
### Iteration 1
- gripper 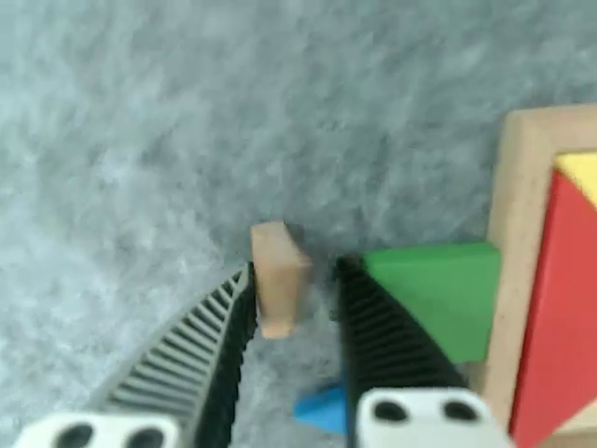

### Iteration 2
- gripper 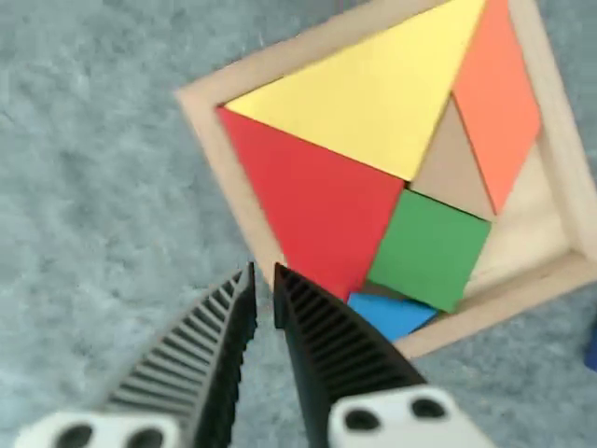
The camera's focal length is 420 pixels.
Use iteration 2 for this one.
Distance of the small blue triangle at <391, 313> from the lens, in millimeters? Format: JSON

{"estimate_mm": 153}

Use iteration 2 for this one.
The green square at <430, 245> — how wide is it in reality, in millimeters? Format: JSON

{"estimate_mm": 34}

